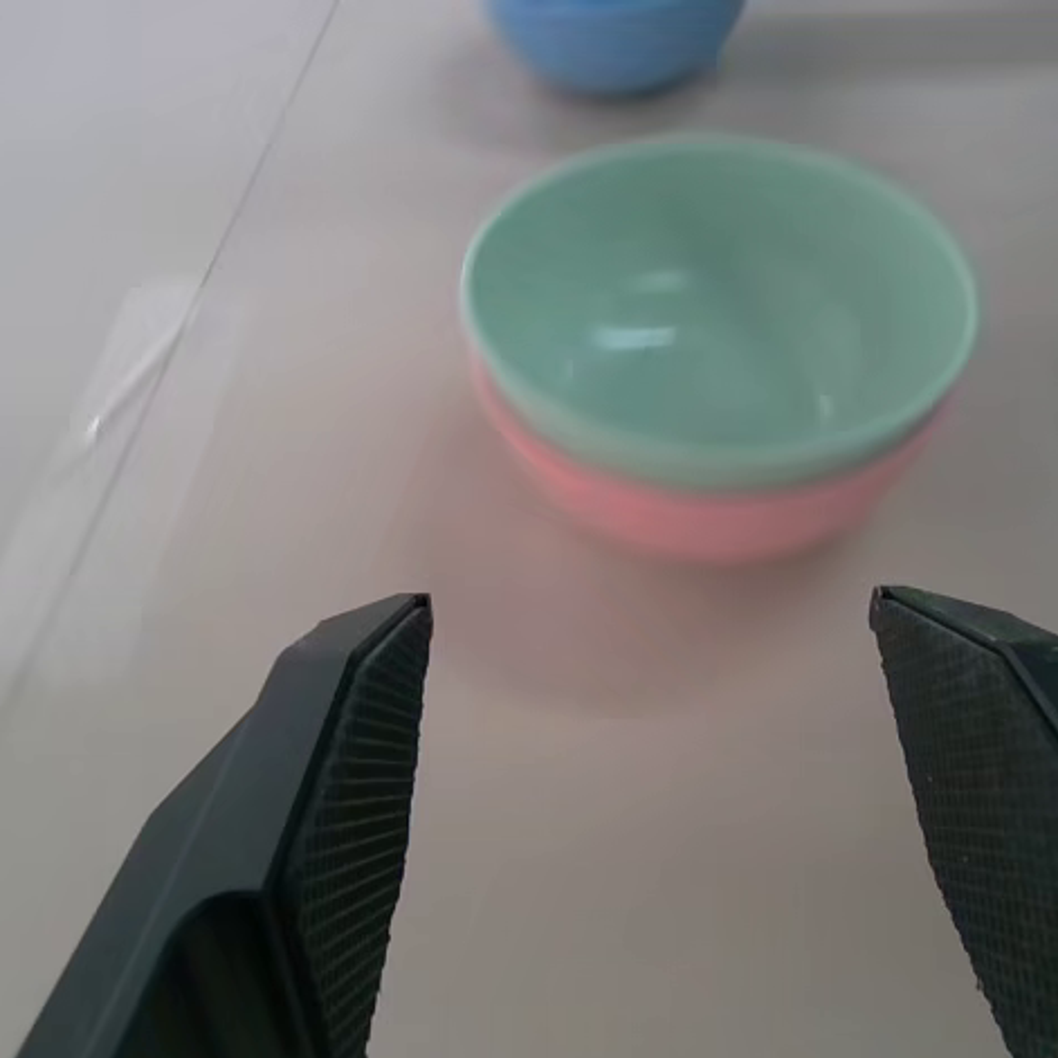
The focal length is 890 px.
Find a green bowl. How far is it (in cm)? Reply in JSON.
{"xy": [719, 313], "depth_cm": 30.0}
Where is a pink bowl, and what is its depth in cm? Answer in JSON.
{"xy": [708, 508], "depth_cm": 21.1}
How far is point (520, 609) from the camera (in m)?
0.260
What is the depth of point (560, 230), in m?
0.282
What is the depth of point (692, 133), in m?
0.380
